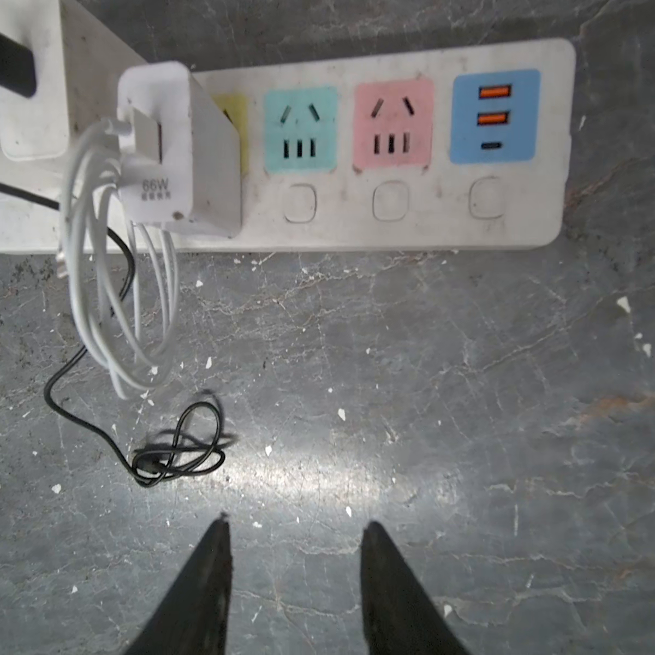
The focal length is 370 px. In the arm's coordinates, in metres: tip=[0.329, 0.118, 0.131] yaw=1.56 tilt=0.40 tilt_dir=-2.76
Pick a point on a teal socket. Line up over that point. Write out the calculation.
Teal socket: pixel (299, 127)
Going straight down, the gripper lands at: (335, 401)
Offset right in the image ≈ -0.016 m
Offset up in the image ≈ 0.130 m
Image right, in the arm's axes = (cos(yaw), sin(yaw)) = (cos(1.56), sin(1.56)) = (0.011, 1.000)
Image up, in the arm's axes = (-sin(yaw), cos(yaw)) = (-1.000, 0.011)
Move = offset right × image right + offset up × image up = -0.016 × (0.011, 1.000) + 0.130 × (-1.000, 0.011) = (-0.130, -0.015) m
Goal = tip + move = (0.329, 0.118) + (-0.130, -0.015) = (0.199, 0.103) m
Length of the move = √((-0.130)² + (-0.015)²) = 0.131 m
Lined up before the move (within 0.02 m)? 0.131 ≥ 0.02, so no
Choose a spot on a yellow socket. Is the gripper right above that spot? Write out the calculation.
Yellow socket: pixel (239, 118)
Going straight down, the gripper lands at: (335, 401)
Offset right in the image ≈ -0.044 m
Offset up in the image ≈ 0.135 m
Image right, in the arm's axes = (cos(yaw), sin(yaw)) = (cos(1.56), sin(1.56)) = (0.011, 1.000)
Image up, in the arm's axes = (-sin(yaw), cos(yaw)) = (-1.000, 0.011)
Move = offset right × image right + offset up × image up = -0.044 × (0.011, 1.000) + 0.135 × (-1.000, 0.011) = (-0.135, -0.043) m
Goal = tip + move = (0.329, 0.118) + (-0.135, -0.043) = (0.194, 0.075) m
Length of the move = √((-0.135)² + (-0.043)²) = 0.142 m
Lined up (within 0.02 m)? 0.142 ≥ 0.02, so no
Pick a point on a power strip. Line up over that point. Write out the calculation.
Power strip: pixel (361, 226)
Going straight down, the gripper lands at: (335, 401)
Offset right in the image ≈ 0.013 m
Offset up in the image ≈ 0.088 m
Image right, in the arm's axes = (cos(yaw), sin(yaw)) = (cos(1.56), sin(1.56)) = (0.011, 1.000)
Image up, in the arm's axes = (-sin(yaw), cos(yaw)) = (-1.000, 0.011)
Move = offset right × image right + offset up × image up = 0.013 × (0.011, 1.000) + 0.088 × (-1.000, 0.011) = (-0.088, 0.014) m
Goal = tip + move = (0.329, 0.118) + (-0.088, 0.014) = (0.241, 0.132) m
Length of the move = √((-0.088)² + 0.014²) = 0.089 m
Lined up before the move (within 0.02 m)? 0.089 ≥ 0.02, so no
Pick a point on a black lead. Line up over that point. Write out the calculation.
Black lead: pixel (4, 59)
Going straight down, the gripper lands at: (335, 401)
Offset right in the image ≈ -0.101 m
Offset up in the image ≈ 0.128 m
Image right, in the arm's axes = (cos(yaw), sin(yaw)) = (cos(1.56), sin(1.56)) = (0.011, 1.000)
Image up, in the arm's axes = (-sin(yaw), cos(yaw)) = (-1.000, 0.011)
Move = offset right × image right + offset up × image up = -0.101 × (0.011, 1.000) + 0.128 × (-1.000, 0.011) = (-0.129, -0.100) m
Goal = tip + move = (0.329, 0.118) + (-0.129, -0.100) = (0.200, 0.018) m
Length of the move = √((-0.129)² + (-0.100)²) = 0.163 m
Lined up before the move (within 0.02 m)? 0.163 ≥ 0.02, so no
